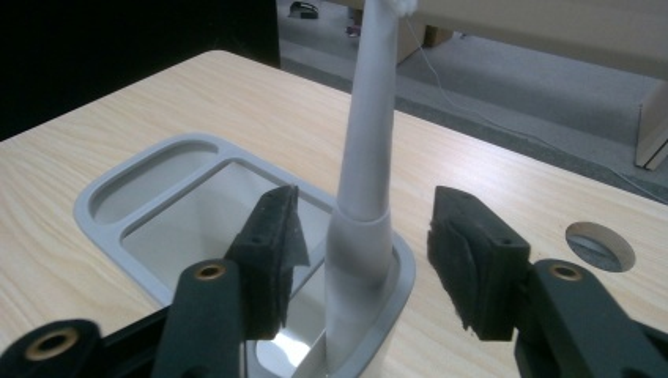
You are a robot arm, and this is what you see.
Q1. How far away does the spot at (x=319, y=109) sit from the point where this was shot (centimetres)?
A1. 41.7cm.

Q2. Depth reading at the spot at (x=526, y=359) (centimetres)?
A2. 6.7cm.

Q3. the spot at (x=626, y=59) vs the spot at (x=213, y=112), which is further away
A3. The spot at (x=626, y=59).

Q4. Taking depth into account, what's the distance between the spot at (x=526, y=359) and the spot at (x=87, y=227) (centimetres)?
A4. 16.2cm.

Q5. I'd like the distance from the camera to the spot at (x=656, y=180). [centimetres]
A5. 135.3cm.

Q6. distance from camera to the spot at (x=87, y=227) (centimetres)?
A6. 14.3cm.

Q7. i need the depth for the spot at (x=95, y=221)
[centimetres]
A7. 14.6cm.

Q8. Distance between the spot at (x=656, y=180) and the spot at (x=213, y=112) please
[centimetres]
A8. 171.2cm.

